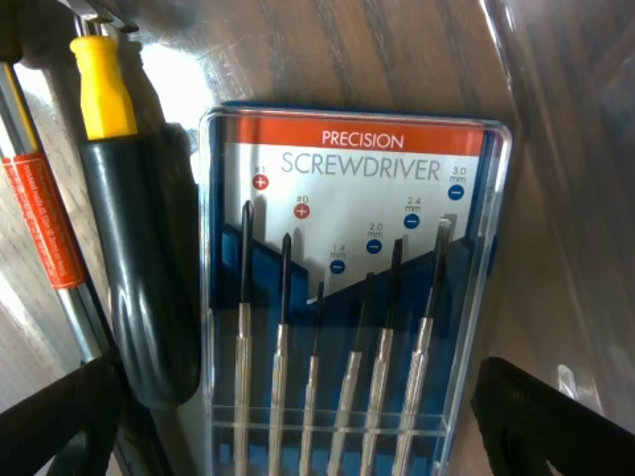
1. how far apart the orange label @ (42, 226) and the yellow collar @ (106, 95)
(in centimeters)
about 3.7 cm
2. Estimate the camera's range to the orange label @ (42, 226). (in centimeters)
about 10.4 cm
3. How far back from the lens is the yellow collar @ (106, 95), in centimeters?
about 10.1 cm
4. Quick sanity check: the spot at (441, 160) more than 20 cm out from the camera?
no
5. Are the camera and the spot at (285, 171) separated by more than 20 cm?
no
